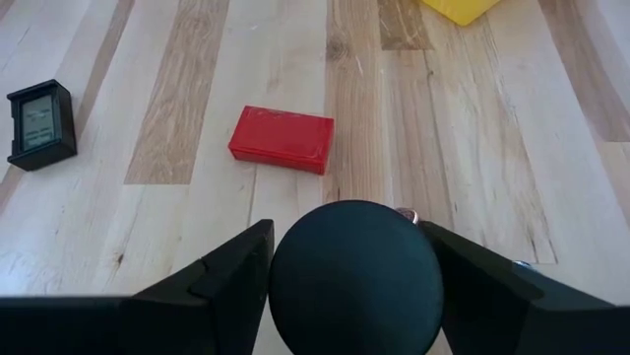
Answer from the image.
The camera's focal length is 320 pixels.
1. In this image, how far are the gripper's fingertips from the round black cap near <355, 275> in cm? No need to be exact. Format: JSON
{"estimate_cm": 3}
